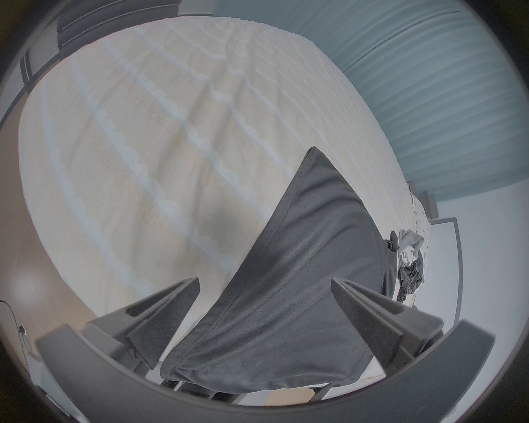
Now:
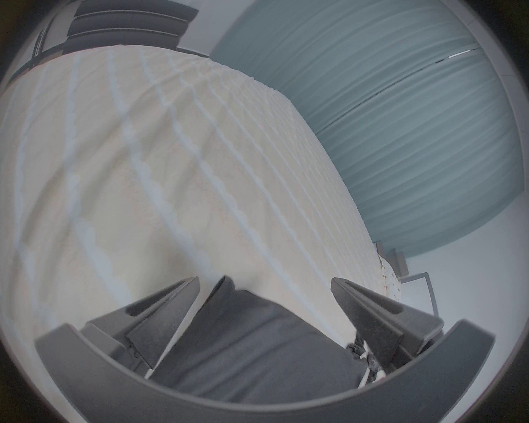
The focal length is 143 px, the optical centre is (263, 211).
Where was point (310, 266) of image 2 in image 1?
[353, 163]
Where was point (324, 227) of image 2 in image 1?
[360, 144]
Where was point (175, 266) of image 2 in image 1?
[287, 137]
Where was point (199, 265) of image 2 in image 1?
[297, 139]
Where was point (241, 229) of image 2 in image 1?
[311, 127]
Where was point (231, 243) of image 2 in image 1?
[308, 133]
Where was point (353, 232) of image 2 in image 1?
[385, 159]
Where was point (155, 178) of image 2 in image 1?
[262, 94]
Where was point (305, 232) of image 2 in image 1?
[347, 141]
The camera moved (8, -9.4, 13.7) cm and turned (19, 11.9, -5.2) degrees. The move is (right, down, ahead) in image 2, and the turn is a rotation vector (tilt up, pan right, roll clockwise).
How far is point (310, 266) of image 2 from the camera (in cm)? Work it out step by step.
Match in image 1: (353, 163)
Lens distortion: too large to triangulate
Depth by eye ~ 26.6 cm
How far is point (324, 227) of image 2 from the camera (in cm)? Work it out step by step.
Match in image 1: (360, 144)
Lens distortion: too large to triangulate
Depth by eye ~ 37.9 cm
